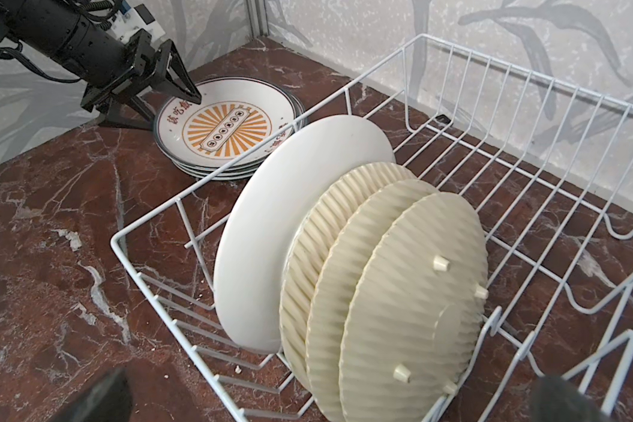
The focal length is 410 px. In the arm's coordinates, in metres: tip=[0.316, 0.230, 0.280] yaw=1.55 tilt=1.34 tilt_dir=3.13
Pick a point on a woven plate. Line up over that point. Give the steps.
Woven plate: pixel (413, 323)
Where the gripper would land: below the image
Gap right in the image ≈ 0.046 m
Gap up in the image ≈ 0.097 m
Image right, in the arm's axes = (cos(yaw), sin(yaw)) = (cos(1.55), sin(1.55)) = (0.021, 1.000)
Image up, in the arm's axes = (-sin(yaw), cos(yaw)) = (-1.000, 0.021)
Move = gap right * image right + gap up * image up = 0.046 * (0.021, 1.000) + 0.097 * (-1.000, 0.021) = (-0.096, 0.048) m
Target = tip + move = (0.316, 0.230) + (-0.096, 0.048) = (0.220, 0.278) m
Distance to move = sqrt((-0.096)^2 + 0.048^2) = 0.107 m
Lined up already (within 0.02 m)? 0.107 >= 0.02, so no
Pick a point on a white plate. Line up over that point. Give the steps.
White plate: pixel (341, 143)
Where the gripper would land: below the image
Gap right in the image ≈ 0.004 m
Gap up in the image ≈ 0.206 m
Image right, in the arm's axes = (cos(yaw), sin(yaw)) = (cos(1.55), sin(1.55)) = (0.021, 1.000)
Image up, in the arm's axes = (-sin(yaw), cos(yaw)) = (-1.000, 0.021)
Move = gap right * image right + gap up * image up = 0.004 * (0.021, 1.000) + 0.206 * (-1.000, 0.021) = (-0.206, 0.008) m
Target = tip + move = (0.316, 0.230) + (-0.206, 0.008) = (0.110, 0.238) m
Distance to move = sqrt((-0.206)^2 + 0.008^2) = 0.206 m
Lined up already (within 0.02 m)? 0.206 >= 0.02, so no
